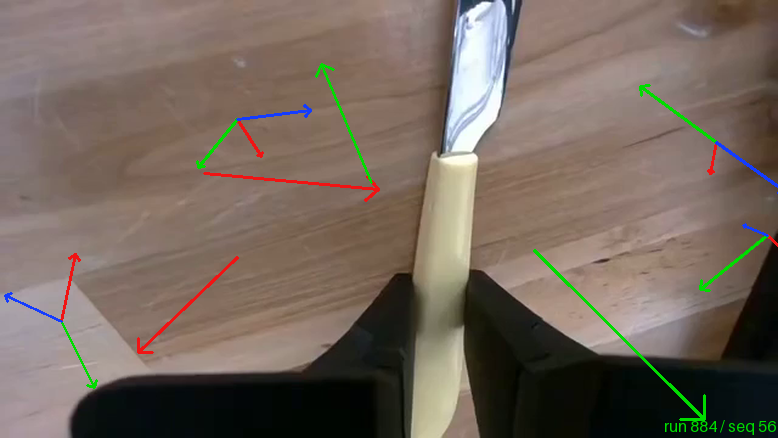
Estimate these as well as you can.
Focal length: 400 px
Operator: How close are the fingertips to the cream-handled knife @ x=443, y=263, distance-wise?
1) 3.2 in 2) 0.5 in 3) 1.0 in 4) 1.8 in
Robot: 3) 1.0 in
